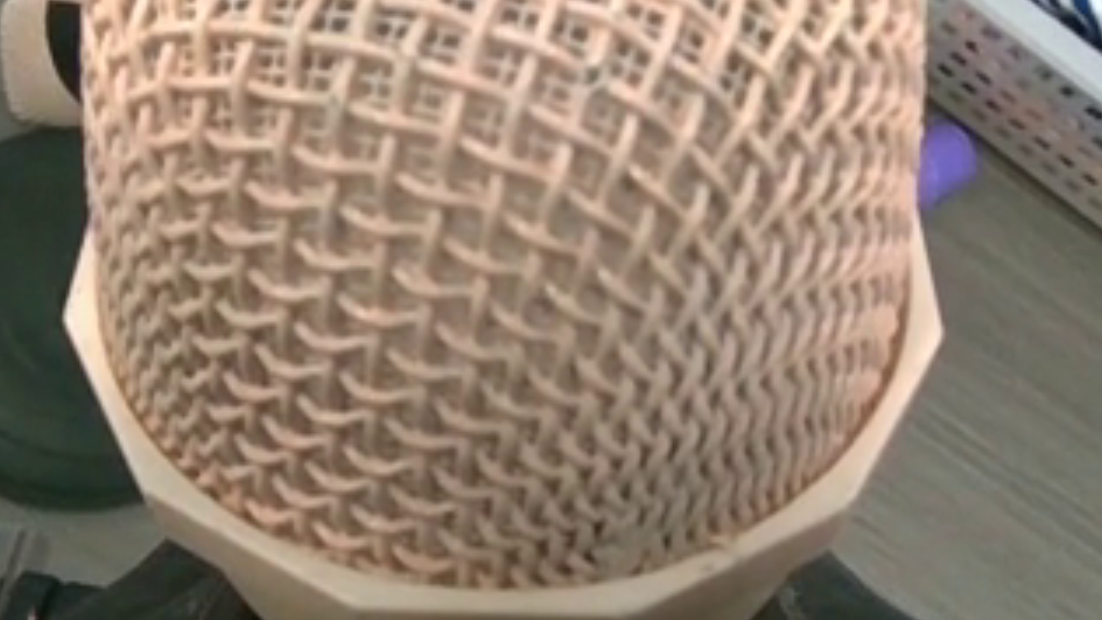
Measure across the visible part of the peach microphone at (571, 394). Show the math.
Actual span ≈ 5.1 cm
Opposite edges: (99, 394), (911, 394)
Span in the image = 911 − 99 = 812 px
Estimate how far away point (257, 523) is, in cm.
9.1
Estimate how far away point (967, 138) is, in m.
0.526
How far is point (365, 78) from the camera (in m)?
0.077
